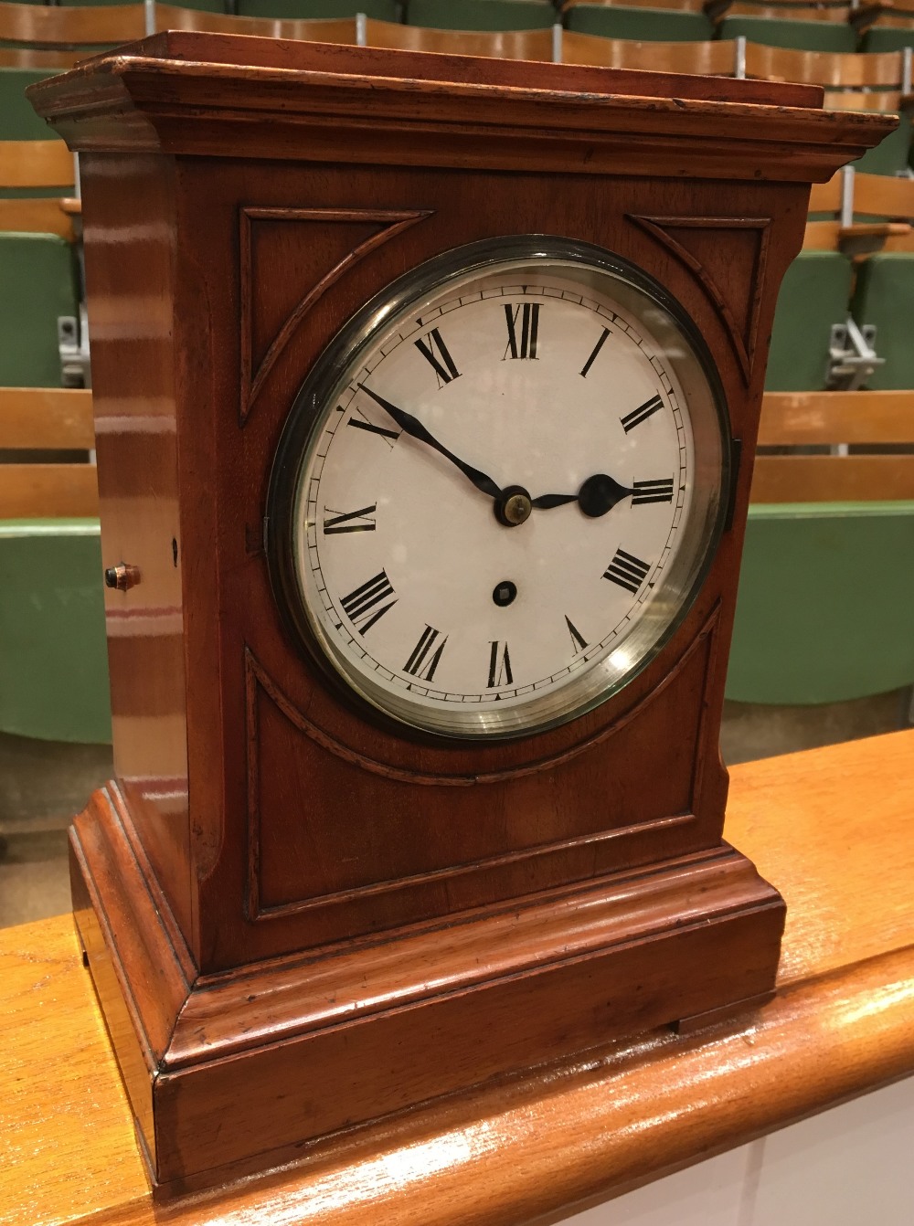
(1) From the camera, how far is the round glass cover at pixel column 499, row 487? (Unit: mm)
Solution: Around 577 millimetres.
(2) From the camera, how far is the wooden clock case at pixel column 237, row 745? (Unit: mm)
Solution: Around 566 millimetres.
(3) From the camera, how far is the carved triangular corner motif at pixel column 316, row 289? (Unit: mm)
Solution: Around 528 millimetres.
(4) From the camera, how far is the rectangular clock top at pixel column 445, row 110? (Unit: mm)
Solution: Around 513 millimetres.
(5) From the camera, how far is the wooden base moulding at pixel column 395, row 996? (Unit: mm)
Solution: Around 592 millimetres.
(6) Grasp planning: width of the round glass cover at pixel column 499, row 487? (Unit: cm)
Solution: 18.0 centimetres
